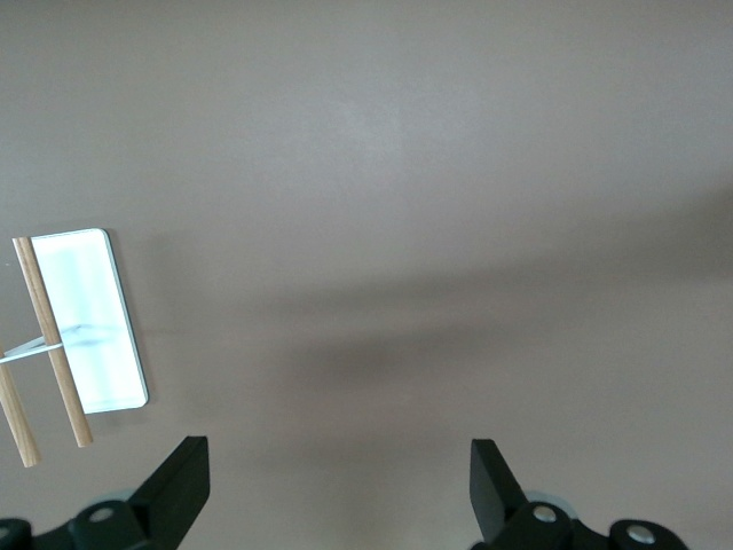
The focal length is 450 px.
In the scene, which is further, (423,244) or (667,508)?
(667,508)

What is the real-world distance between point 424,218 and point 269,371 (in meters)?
0.28

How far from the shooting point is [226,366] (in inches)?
23.11

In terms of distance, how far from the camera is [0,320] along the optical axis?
581mm

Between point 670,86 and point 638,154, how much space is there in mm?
80

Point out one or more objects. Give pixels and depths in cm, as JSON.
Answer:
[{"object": "rack", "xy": [80, 332], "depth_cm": 58.0}]

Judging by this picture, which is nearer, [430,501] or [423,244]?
[423,244]

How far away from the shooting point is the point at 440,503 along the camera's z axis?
0.62 metres

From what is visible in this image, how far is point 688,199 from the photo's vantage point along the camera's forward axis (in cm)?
53.1

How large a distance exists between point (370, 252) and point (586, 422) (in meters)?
0.37

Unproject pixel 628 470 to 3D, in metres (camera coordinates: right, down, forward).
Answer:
(0.353, 0.260, 0.601)

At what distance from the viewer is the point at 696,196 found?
530mm

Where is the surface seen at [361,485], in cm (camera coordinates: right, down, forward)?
(-1.2, 28.6, 61.6)

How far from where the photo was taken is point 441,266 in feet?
1.82

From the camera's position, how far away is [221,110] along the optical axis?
526 millimetres

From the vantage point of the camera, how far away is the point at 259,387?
1.942 feet

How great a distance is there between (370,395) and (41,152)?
0.51 m

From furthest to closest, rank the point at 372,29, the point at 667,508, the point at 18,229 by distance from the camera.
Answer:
the point at 667,508 > the point at 18,229 > the point at 372,29
